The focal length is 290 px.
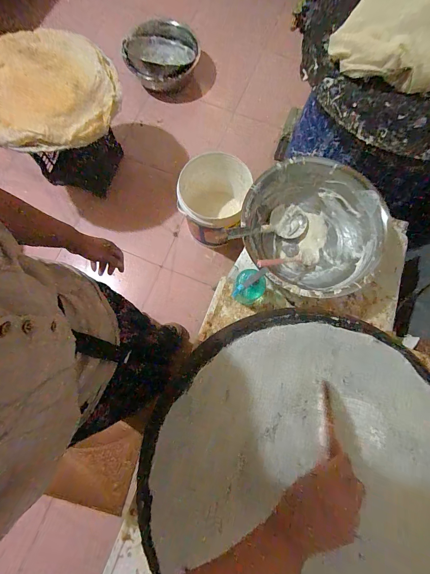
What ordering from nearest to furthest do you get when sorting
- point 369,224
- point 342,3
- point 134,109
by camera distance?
point 369,224 < point 342,3 < point 134,109

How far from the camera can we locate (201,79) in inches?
62.33

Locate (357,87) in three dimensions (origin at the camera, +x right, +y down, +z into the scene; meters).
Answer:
(0.357, -0.499, 0.721)

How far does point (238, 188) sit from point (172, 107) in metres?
0.832

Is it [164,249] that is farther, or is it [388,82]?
[164,249]

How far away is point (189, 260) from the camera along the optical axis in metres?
1.487

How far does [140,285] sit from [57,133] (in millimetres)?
706

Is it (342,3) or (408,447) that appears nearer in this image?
(408,447)

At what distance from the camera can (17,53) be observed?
102.0cm

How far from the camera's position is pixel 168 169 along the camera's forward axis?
1.552 m

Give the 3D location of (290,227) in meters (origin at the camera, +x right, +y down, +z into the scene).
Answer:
(0.232, -0.183, 0.886)

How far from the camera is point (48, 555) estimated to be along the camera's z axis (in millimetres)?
668

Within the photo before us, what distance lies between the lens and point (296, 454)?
1.477 ft

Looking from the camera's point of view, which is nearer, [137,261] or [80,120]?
[80,120]

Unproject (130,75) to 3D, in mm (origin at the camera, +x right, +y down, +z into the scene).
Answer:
(-466, -1167, 1587)

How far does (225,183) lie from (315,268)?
2.282 feet

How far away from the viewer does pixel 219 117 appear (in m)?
1.656

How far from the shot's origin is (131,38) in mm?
1554

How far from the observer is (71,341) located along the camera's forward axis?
47.7cm

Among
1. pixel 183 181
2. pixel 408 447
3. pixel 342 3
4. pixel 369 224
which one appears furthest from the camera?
pixel 183 181

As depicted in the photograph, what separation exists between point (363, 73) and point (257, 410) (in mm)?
819

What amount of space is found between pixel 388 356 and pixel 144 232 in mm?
1258

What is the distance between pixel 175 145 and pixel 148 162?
18.0 centimetres
